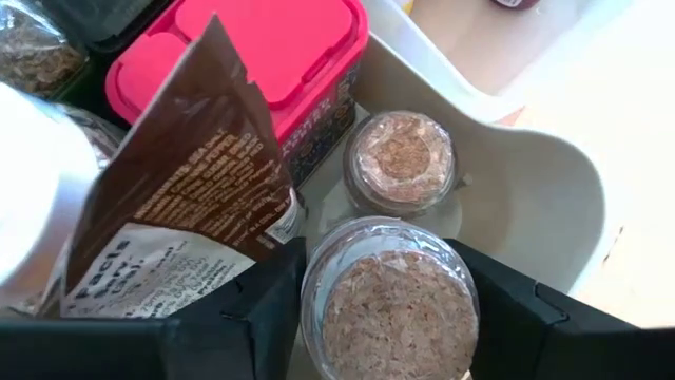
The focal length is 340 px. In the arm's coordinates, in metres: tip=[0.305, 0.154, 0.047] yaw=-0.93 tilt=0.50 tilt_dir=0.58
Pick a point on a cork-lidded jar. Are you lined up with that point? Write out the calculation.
Cork-lidded jar: at (392, 304)
Where the gripper would land: (372, 253)
Offset right in the picture ~ -0.002 m
Offset up in the picture ~ -0.009 m
Picture right, in the arm's axes = (cos(yaw), sin(yaw)) = (cos(-0.93), sin(-0.93)) = (0.598, -0.802)
Picture up, in the arm's axes = (-sin(yaw), cos(yaw)) = (0.802, 0.598)
Move = offset right * picture right + offset up * picture up = -0.002 * (0.598, -0.802) + (-0.009) * (0.802, 0.598) = (-0.008, -0.004) m
New position = tip + move = (0.305, 0.154) + (-0.008, -0.004) = (0.297, 0.150) m
Length of the move = sqrt((-0.008)**2 + (-0.004)**2) = 0.009 m
Lined up (within 0.02 m)? 0.009 < 0.02, so yes
